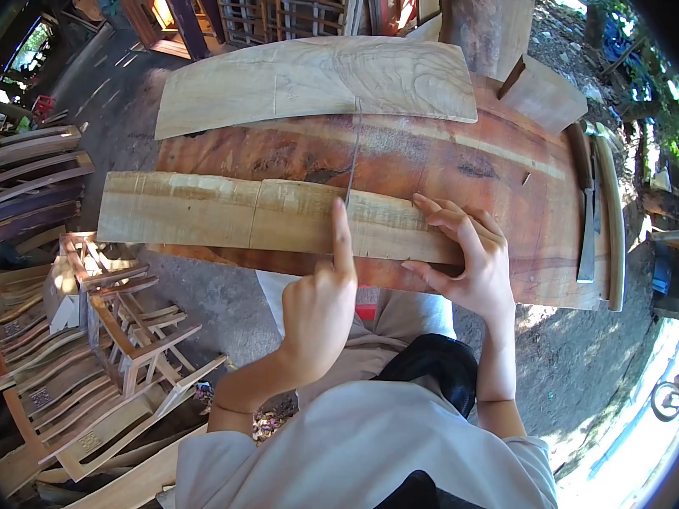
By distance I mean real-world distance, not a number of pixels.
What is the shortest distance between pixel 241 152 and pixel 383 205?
0.202 meters

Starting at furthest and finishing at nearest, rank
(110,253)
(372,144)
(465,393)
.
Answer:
(110,253), (465,393), (372,144)

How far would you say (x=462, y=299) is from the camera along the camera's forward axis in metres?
0.247

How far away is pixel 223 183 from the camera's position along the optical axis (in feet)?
0.963

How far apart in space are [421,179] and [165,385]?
175.8 centimetres

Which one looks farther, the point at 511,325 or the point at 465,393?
the point at 465,393

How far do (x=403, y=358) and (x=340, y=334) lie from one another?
0.788ft

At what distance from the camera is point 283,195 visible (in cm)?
28.3

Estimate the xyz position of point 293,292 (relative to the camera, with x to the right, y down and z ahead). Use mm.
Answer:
(-40, 33, 223)

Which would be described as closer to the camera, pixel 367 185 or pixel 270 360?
pixel 270 360

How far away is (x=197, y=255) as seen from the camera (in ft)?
1.043

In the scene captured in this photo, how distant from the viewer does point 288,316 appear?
0.732 feet

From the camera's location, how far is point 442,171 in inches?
11.32

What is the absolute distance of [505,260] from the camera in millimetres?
224

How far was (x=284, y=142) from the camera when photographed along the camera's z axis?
306 mm

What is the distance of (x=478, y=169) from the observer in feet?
0.927

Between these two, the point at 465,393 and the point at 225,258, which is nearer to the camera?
the point at 225,258

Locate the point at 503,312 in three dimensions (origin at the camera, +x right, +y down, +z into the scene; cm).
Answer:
(18.1, 6.2, 23.9)

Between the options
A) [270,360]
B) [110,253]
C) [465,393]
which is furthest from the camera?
[110,253]

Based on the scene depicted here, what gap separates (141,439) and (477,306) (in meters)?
1.502

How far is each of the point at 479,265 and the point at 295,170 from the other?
0.231 m

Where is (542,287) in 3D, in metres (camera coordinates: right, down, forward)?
(0.275, 0.042, 0.270)

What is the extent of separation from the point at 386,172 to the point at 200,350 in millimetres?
1437
